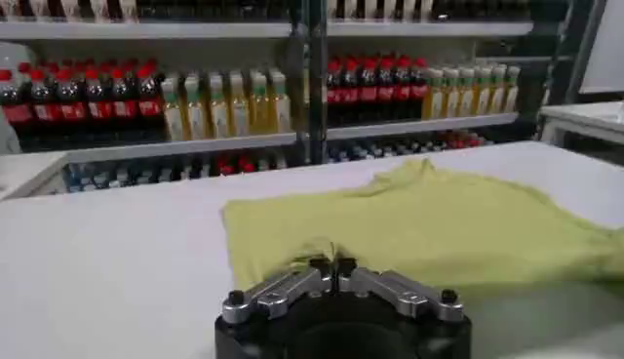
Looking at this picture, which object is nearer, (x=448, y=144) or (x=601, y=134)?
(x=601, y=134)

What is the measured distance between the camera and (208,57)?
1.284 m

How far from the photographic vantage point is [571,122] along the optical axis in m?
1.167

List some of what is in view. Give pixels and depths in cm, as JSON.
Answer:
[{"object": "T-shirt", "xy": [439, 224], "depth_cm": 47.5}]

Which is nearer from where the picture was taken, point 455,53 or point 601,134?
point 601,134

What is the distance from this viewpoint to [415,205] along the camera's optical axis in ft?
1.733

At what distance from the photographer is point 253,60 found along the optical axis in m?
1.332

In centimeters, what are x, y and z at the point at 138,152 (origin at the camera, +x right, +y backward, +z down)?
(-56.9, -104.7, -10.1)

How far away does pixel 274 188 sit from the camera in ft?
1.934

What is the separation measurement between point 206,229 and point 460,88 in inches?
47.82

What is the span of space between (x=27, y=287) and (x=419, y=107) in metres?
1.281

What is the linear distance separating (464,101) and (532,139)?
35.9 cm

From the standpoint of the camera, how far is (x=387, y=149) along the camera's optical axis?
144.0 centimetres

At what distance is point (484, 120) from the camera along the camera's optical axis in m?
1.345

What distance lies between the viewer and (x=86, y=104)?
98.2cm

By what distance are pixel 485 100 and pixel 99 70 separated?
4.715ft

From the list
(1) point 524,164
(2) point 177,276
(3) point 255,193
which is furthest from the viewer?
(1) point 524,164

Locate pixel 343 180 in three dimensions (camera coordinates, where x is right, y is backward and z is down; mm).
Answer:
(59, -621, -5)
